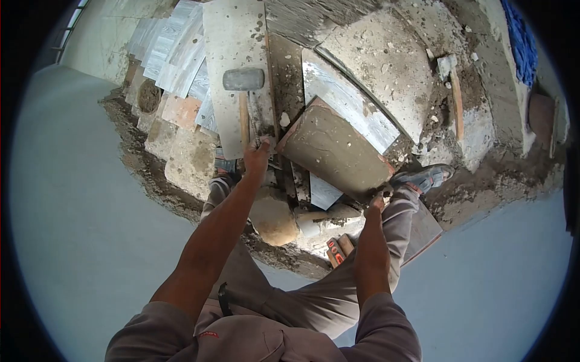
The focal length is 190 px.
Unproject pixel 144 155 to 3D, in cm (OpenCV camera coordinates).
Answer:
(-107.2, -23.9, 98.2)

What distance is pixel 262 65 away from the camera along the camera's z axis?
0.470m

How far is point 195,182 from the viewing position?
39.48 inches

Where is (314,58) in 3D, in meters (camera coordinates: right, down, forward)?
(0.049, -0.331, 0.384)

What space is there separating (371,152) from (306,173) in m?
0.229

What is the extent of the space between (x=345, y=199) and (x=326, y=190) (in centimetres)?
11.8

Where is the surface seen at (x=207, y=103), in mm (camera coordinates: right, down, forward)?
(-328, -321, 586)

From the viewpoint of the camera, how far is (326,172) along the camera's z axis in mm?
587

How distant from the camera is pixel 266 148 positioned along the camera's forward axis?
463 mm

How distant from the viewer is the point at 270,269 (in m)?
0.934

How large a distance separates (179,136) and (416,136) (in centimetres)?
109.0

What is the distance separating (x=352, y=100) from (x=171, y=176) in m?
1.065

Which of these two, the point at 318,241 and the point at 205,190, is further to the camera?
the point at 318,241

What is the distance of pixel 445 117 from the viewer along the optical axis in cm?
46.9

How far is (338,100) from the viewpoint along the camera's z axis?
18.05 inches

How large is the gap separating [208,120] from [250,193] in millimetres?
428

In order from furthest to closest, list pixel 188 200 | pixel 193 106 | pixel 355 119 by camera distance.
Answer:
pixel 188 200 → pixel 193 106 → pixel 355 119

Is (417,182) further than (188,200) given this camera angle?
No

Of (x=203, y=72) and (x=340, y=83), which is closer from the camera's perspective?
(x=340, y=83)

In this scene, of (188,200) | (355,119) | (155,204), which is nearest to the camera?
(355,119)

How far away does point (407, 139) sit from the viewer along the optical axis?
54.3 cm

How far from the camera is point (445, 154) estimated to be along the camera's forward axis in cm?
74.5

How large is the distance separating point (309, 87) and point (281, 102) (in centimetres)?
8.7
